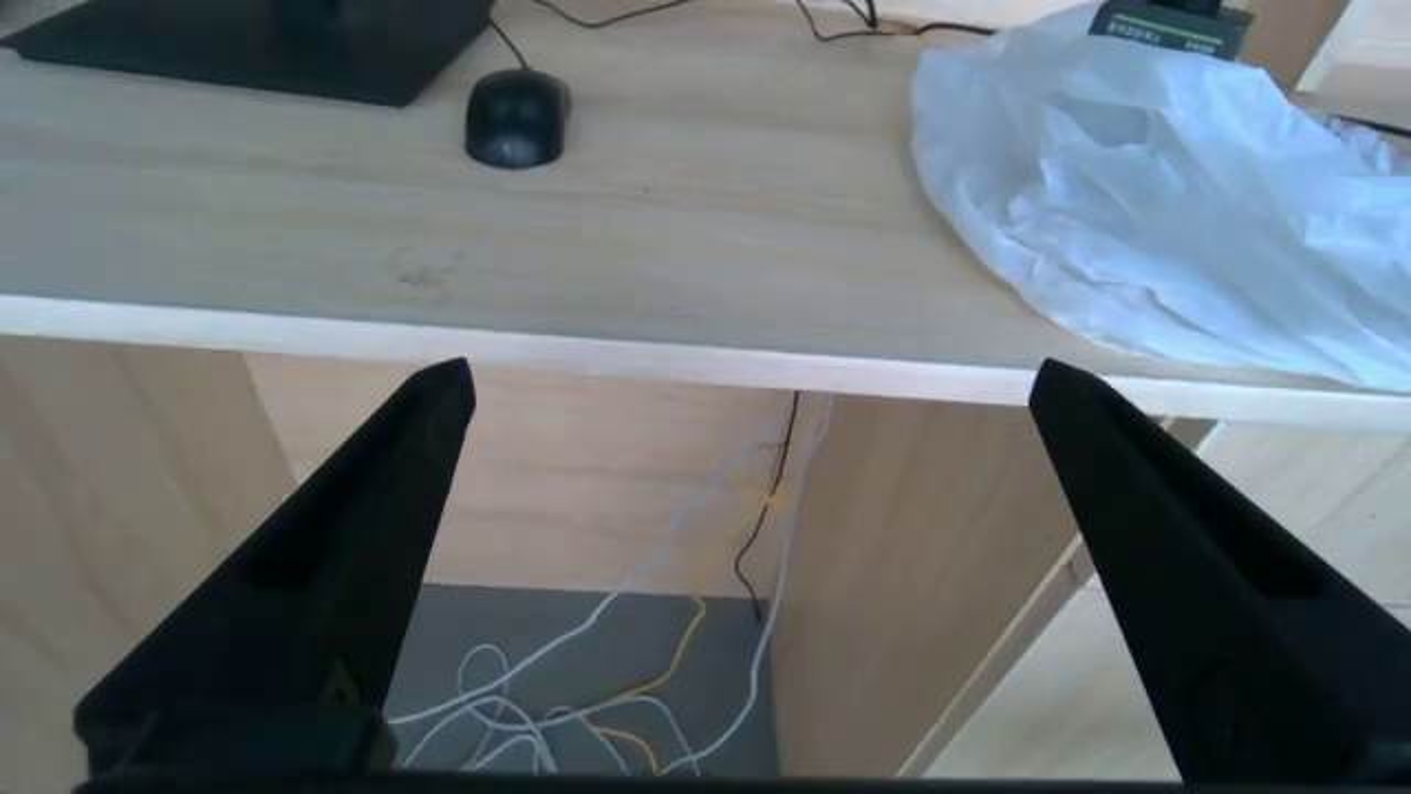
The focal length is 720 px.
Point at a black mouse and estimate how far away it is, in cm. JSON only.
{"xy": [516, 111], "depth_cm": 38.7}
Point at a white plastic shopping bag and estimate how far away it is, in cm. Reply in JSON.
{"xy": [1187, 221], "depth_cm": 31.8}
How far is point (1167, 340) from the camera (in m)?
0.322
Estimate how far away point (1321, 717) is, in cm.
6.9
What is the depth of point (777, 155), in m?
0.431
